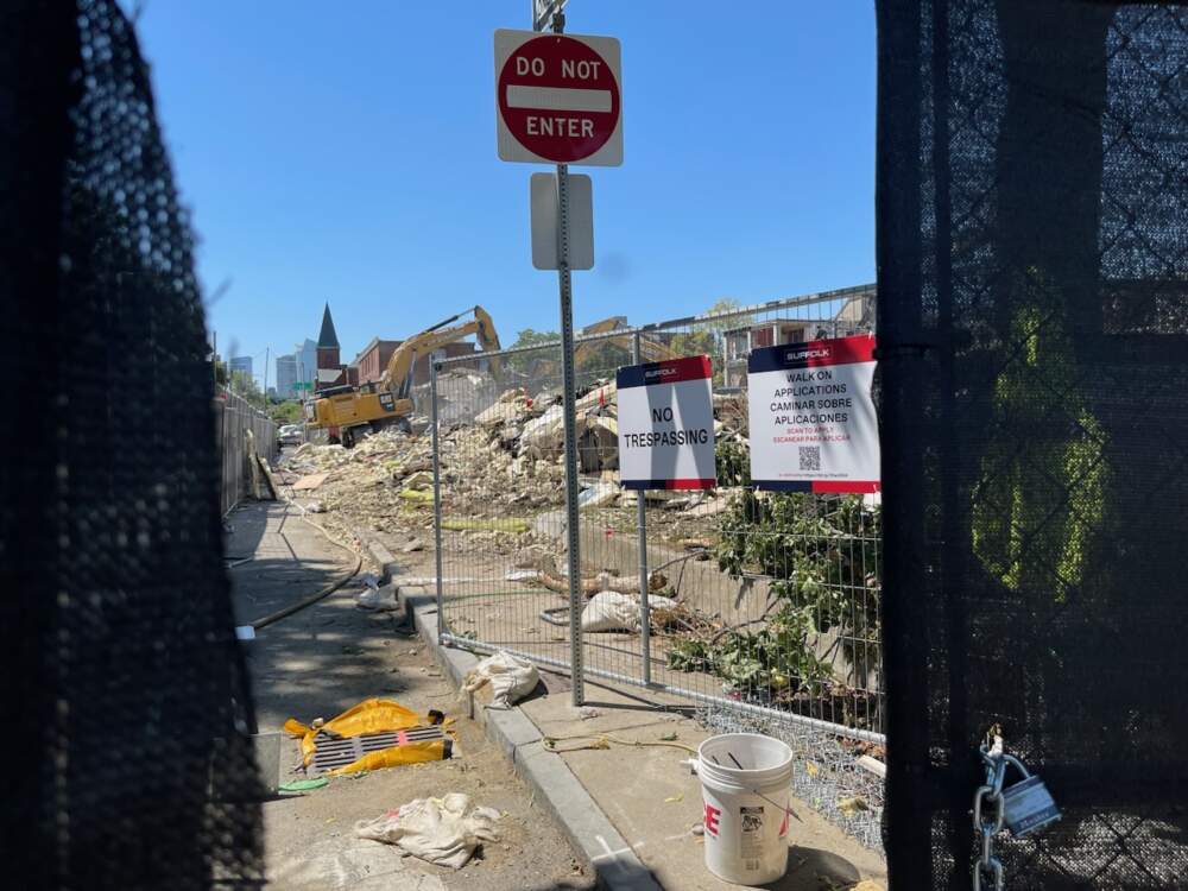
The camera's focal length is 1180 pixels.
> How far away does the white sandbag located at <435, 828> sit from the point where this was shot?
4.517 m
